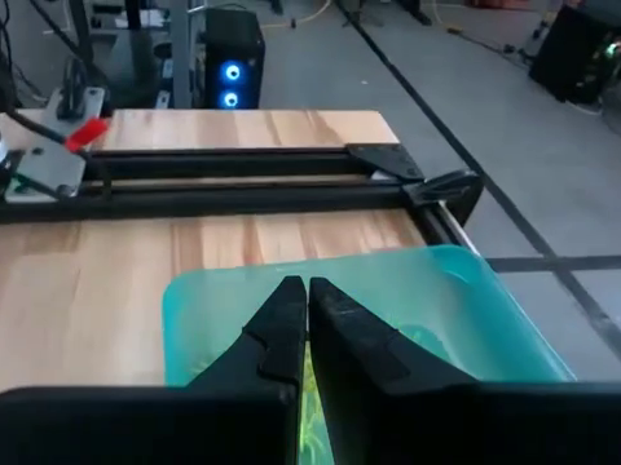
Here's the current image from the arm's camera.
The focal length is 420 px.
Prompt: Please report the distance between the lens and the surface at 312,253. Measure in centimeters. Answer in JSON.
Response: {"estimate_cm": 33.2}

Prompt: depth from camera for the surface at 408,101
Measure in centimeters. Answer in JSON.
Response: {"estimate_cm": 261.2}

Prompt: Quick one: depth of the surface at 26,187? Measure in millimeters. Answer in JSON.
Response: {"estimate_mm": 310}

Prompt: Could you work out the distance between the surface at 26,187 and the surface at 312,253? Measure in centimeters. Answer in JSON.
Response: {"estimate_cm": 23.1}

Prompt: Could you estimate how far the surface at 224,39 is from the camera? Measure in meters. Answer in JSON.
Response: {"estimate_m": 1.546}

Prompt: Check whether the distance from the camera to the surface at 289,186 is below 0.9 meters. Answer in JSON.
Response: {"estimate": true}

